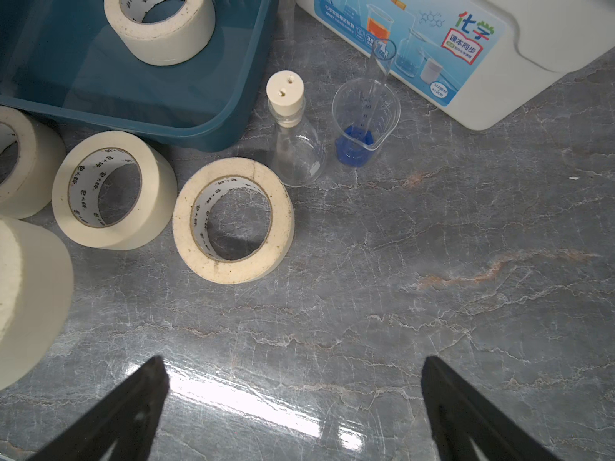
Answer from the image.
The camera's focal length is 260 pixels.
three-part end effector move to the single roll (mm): 147 left / 127 up / 282 forward
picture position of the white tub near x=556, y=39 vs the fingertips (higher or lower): higher
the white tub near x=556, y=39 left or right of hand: right
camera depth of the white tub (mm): 166
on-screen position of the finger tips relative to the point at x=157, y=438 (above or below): above
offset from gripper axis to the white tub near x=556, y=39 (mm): 168 right / 112 up
